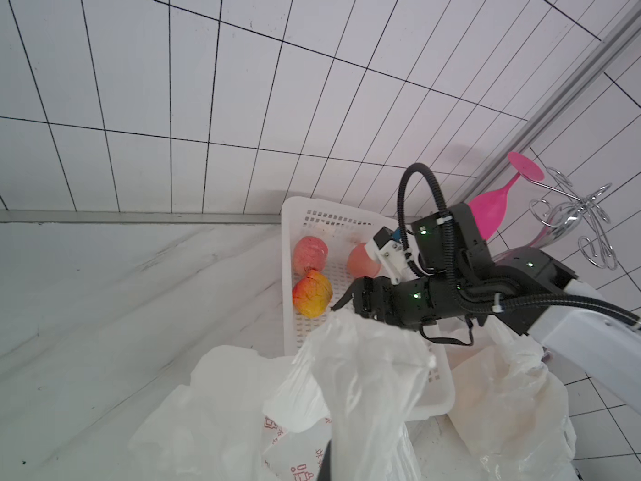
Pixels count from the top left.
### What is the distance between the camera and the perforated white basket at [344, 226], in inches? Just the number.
23.5

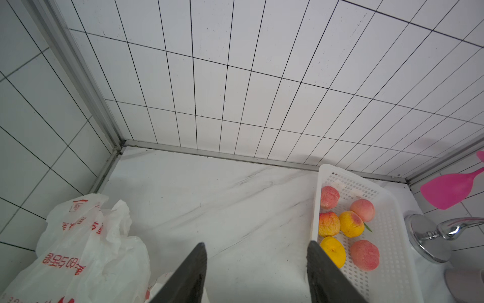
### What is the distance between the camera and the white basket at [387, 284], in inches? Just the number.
17.2

